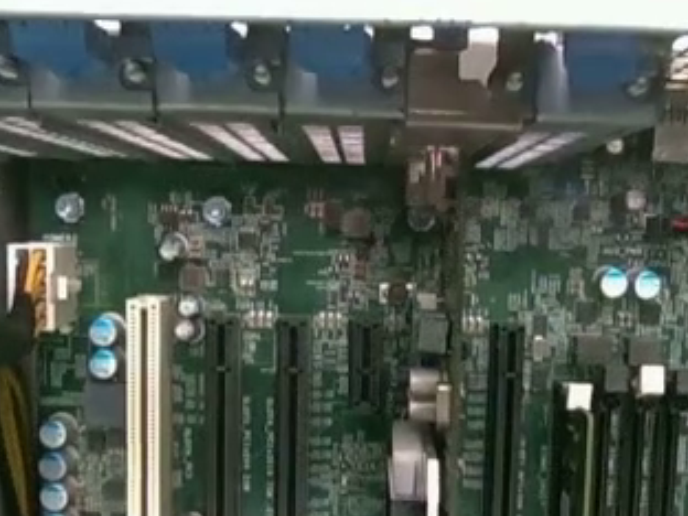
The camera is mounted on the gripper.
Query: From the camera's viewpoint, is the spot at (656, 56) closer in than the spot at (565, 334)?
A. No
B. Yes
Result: B.
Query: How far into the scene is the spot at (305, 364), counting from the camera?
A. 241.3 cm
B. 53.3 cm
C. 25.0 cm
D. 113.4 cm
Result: C.
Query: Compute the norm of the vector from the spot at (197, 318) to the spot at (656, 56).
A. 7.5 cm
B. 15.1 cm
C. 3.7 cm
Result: B.
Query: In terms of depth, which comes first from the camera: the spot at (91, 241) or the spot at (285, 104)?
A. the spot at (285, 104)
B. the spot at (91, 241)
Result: A.
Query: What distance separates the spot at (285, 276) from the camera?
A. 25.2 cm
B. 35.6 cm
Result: A.
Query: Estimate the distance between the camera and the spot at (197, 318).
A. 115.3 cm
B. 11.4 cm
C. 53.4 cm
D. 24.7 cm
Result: D.
